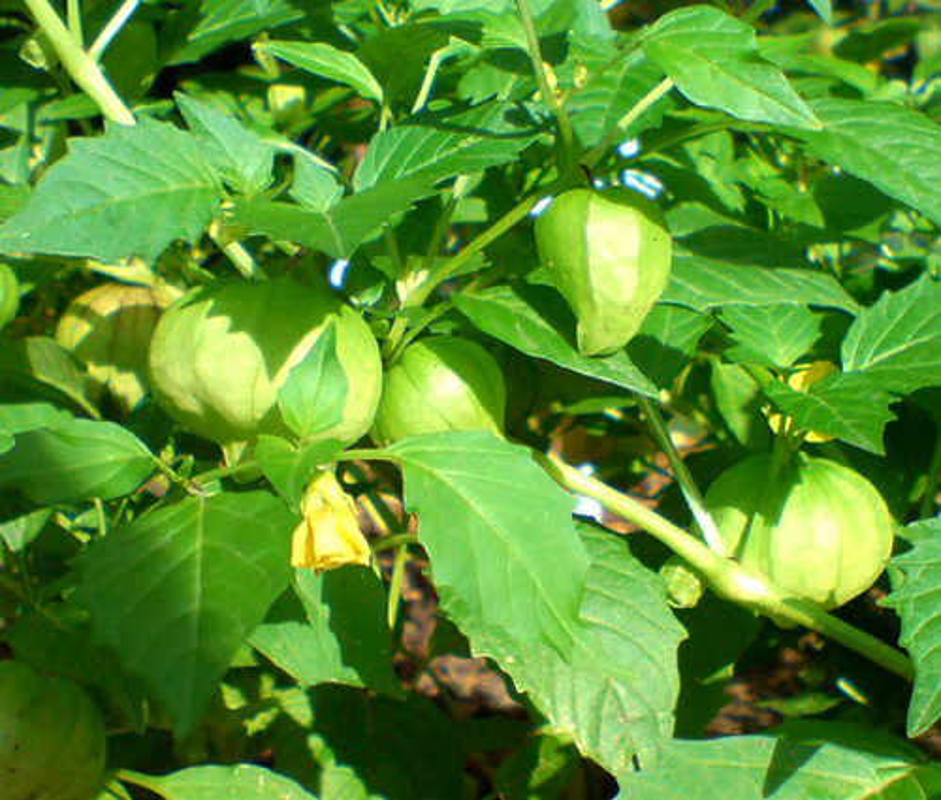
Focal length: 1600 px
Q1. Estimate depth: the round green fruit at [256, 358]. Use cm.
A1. Roughly 34.4 cm from the viewpoint.

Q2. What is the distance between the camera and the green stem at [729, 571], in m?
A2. About 0.403 m from the camera.

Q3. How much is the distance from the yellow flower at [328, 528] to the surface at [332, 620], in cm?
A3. Straight line: 6.3 cm.

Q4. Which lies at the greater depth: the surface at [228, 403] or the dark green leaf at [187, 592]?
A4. The surface at [228, 403] is the farther one.

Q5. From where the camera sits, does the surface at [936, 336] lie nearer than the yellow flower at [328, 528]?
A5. No

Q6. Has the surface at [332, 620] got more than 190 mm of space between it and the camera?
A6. Yes

